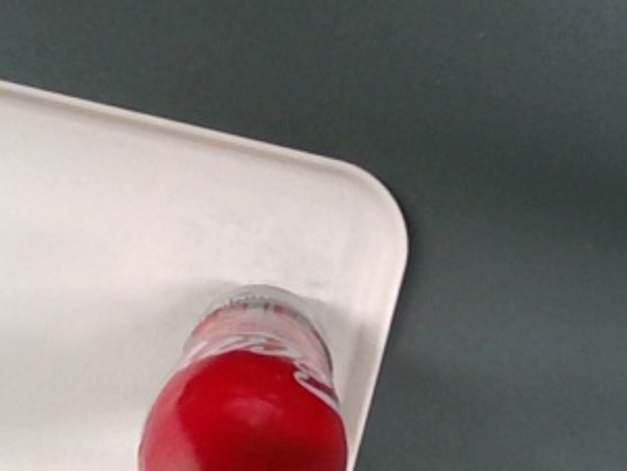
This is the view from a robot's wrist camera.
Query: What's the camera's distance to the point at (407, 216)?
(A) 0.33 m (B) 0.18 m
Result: (A) 0.33 m
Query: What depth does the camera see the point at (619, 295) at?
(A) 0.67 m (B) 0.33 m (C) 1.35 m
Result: (B) 0.33 m
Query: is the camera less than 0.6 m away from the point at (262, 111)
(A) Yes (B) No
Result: (A) Yes
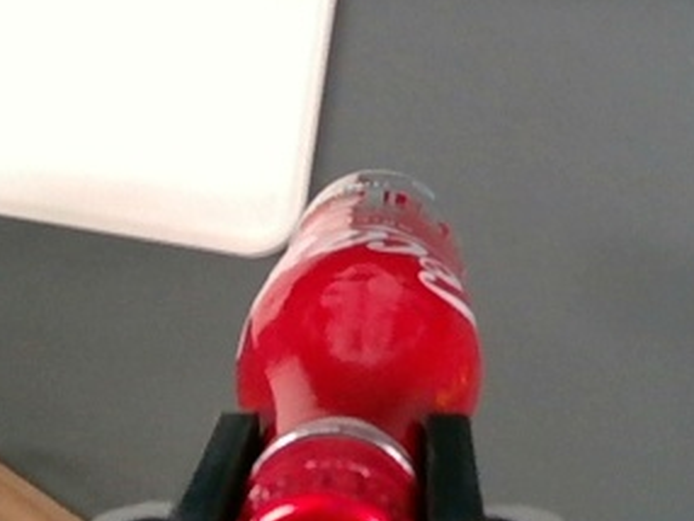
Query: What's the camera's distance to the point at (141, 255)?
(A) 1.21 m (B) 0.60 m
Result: (B) 0.60 m
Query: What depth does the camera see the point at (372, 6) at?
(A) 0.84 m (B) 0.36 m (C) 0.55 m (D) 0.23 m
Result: (C) 0.55 m
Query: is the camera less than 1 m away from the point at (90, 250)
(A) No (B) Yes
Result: (B) Yes
